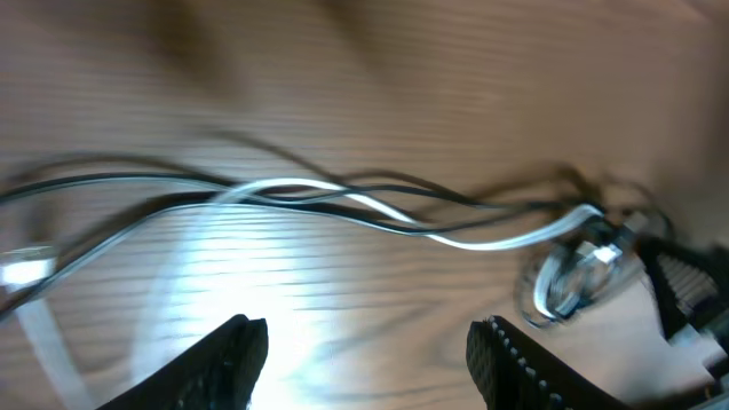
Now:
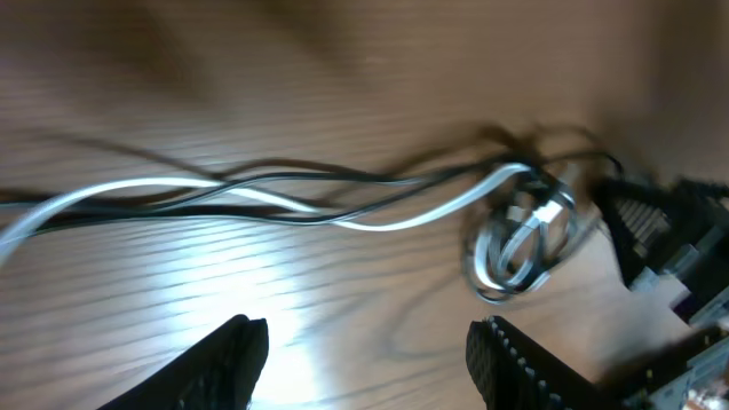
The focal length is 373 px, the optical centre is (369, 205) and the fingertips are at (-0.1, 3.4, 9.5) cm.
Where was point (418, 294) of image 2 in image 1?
[473, 309]
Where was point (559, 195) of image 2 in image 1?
[619, 239]
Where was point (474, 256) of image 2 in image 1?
[534, 283]
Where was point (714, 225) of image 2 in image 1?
out of view
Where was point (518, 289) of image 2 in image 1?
[564, 318]
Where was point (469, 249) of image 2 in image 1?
[526, 275]
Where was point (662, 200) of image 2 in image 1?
[710, 265]
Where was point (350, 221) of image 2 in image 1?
[441, 236]
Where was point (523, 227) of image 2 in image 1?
[581, 262]
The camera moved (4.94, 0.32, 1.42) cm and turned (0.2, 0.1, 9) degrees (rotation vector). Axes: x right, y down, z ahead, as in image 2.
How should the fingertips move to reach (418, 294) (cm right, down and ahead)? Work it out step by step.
In image 1: (473, 309)
Lens distortion: small
With the camera's turn undone = (473, 309) rotated by (-0.2, -0.1, -9) degrees = (487, 293)
Parallax in x = 487 - 418 = 69 px
Pixels from centre = 487 - 369 = 118 px
Depth = (focal length * move right - pixels from centre * move ahead) / parallax = (373 * 4.94 - 118 * 1.42) / 69 = (1842.62 - 167.56) / 69 = 1675.06 / 69 = 24.3 cm
Right of the camera = (x - centre x) * depth / focal length = (418 - 369) * 24.3 / 373 = 3.2 cm
Down from the camera = (y - centre y) * depth / focal length = (294 - 205) * 24.3 / 373 = 5.8 cm
From the fingertips = (right, down, depth) - fingertips = (3.2, 5.8, 24.3) - (-0.1, 3.4, 9.5) = (3.3, 2.4, 14.8) cm
Would the fingertips close on that exact spot? no
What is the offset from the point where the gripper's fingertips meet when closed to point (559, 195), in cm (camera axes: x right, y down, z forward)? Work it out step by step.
In image 1: (619, 239)
Lens distortion: small
With the camera's turn undone = (619, 239) rotated by (-0.2, -0.1, -9) degrees = (620, 201)
Parallax in x = 620 - 559 = 61 px
Pixels from centre = 620 - 369 = 251 px
Depth = (focal length * move right - pixels from centre * move ahead) / parallax = (373 * 4.94 - 251 * 1.42) / 61 = (1842.62 - 356.42) / 61 = 1486.2 / 61 = 24.4 cm
Right of the camera = (x - centre x) * depth / focal length = (559 - 369) * 24.4 / 373 = 12.4 cm
Down from the camera = (y - centre y) * depth / focal length = (195 - 205) * 24.4 / 373 = -0.7 cm
From the fingertips = (right, down, depth) - fingertips = (12.4, -0.7, 24.4) - (-0.1, 3.4, 9.5) = (12.5, -4.1, 14.9) cm
Would the fingertips close on that exact spot? no
